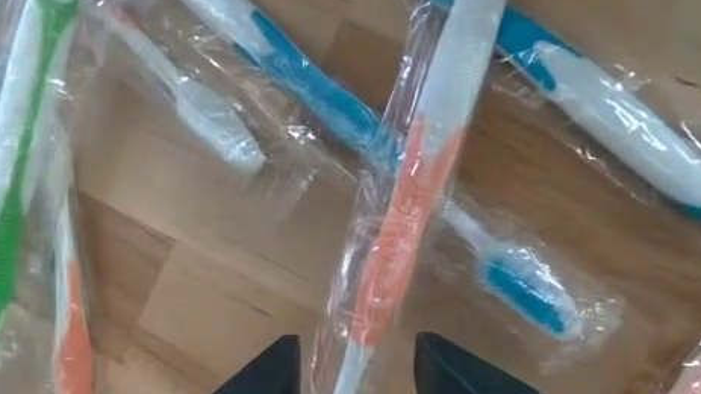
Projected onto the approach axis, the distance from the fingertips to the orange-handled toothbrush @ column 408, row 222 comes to 27 mm.
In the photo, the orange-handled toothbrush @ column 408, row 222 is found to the right of the gripper.
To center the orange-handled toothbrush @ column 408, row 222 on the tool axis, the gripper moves 12 mm to the right and 22 mm up.
